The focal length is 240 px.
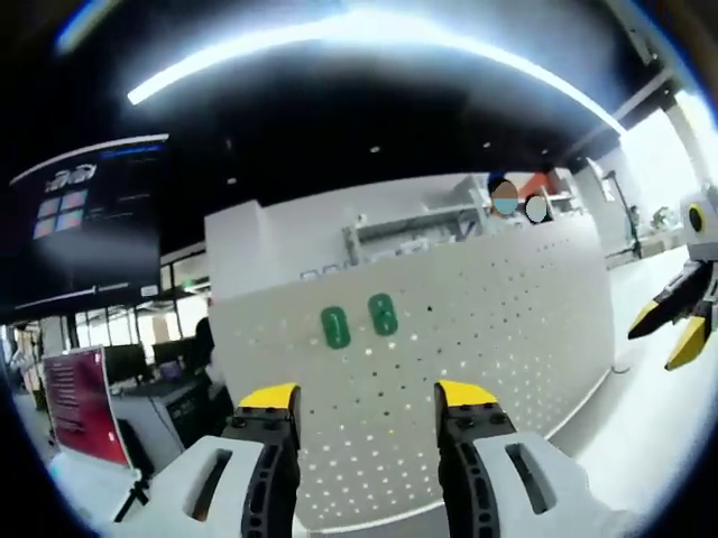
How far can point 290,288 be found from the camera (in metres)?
0.239

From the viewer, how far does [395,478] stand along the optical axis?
0.714 feet

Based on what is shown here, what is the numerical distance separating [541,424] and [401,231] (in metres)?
2.553

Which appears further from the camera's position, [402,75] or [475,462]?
[402,75]

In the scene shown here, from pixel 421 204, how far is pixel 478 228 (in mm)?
832

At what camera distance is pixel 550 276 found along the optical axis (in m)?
0.287

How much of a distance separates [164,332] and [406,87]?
4.452 m

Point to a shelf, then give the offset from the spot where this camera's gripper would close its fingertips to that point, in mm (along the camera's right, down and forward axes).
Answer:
[414, 225], offset (577, -606, 2515)

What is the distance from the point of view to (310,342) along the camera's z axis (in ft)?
0.766

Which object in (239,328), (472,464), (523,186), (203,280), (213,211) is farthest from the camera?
(523,186)

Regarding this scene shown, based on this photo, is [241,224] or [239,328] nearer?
[239,328]

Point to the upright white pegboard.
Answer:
[505,335]

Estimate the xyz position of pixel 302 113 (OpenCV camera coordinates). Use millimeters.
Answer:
(-538, -1405, 1689)

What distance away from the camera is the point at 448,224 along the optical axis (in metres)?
2.886

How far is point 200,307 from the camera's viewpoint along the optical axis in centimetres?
280.5

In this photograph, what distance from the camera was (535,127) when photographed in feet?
7.294

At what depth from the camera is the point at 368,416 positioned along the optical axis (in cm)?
22.8

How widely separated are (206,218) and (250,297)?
3.002 metres

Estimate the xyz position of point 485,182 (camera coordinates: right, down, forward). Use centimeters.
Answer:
(158.5, -121.1, 266.7)
